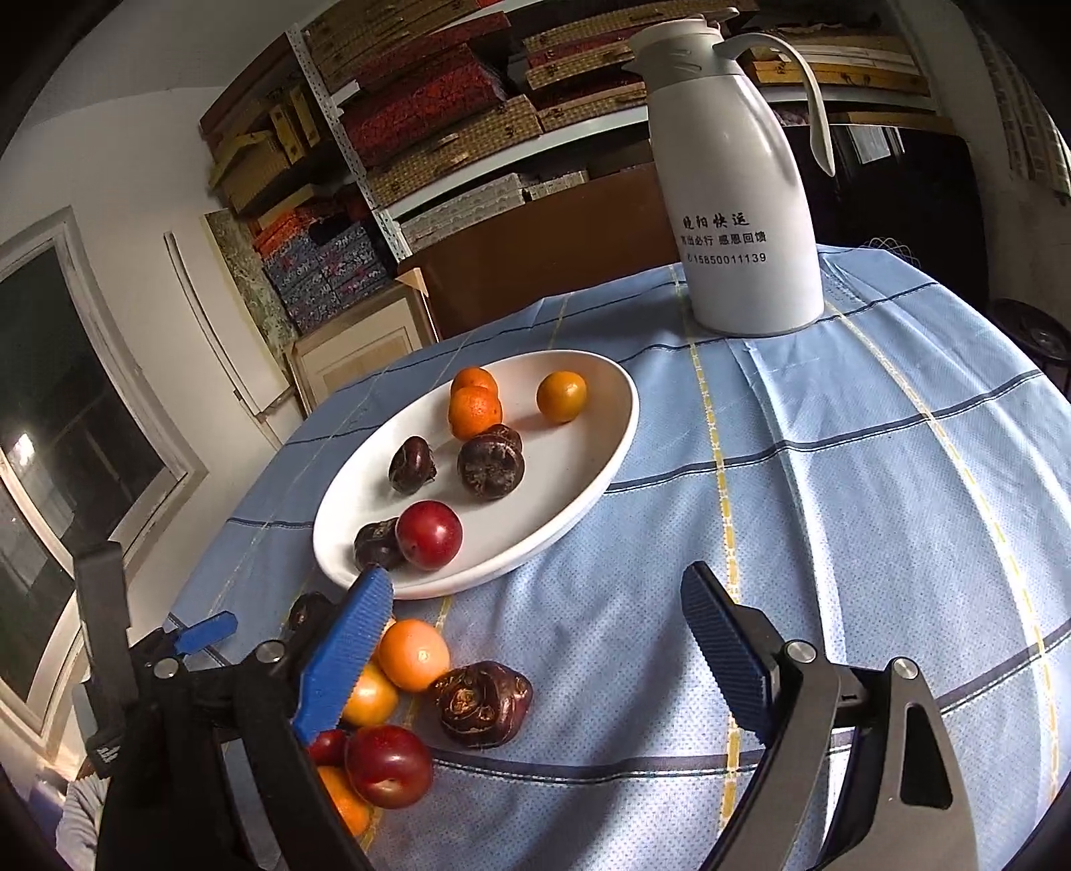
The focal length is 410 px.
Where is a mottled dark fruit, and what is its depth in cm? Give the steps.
Position in the image: (414, 463)
Edges: (398, 449), (424, 484)
Size in pixels = sqrt((424 - 398)**2 + (484 - 449)**2) = 44 px
Real size ~ 3.4 cm
Distance = focal length * real size / size in pixels = 410 * 3.4 / 44 = 31.7 cm
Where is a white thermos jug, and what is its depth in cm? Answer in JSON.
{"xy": [730, 183], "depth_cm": 24.8}
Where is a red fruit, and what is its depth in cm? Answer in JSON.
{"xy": [388, 763], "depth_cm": 12.5}
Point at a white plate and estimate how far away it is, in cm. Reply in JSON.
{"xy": [570, 461], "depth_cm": 27.6}
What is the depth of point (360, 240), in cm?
118.3
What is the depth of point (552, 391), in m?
0.30
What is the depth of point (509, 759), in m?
0.14
